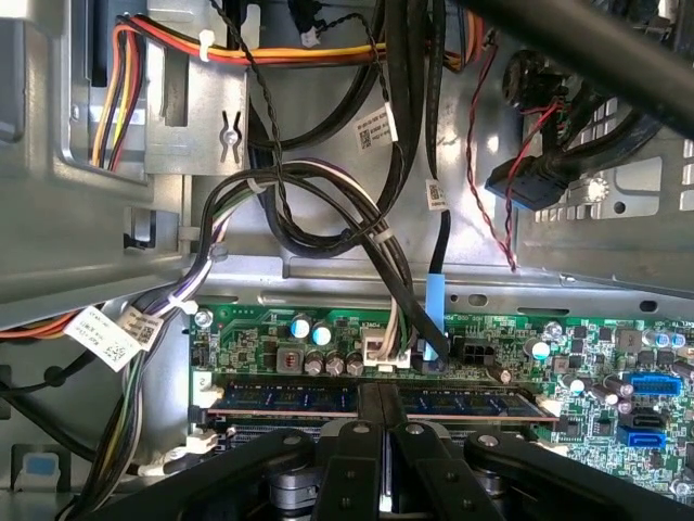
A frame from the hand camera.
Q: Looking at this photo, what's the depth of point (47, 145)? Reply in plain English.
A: That's 9.3 cm.
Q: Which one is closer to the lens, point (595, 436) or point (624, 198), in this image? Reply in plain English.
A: That's point (624, 198).
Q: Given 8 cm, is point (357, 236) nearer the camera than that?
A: No.
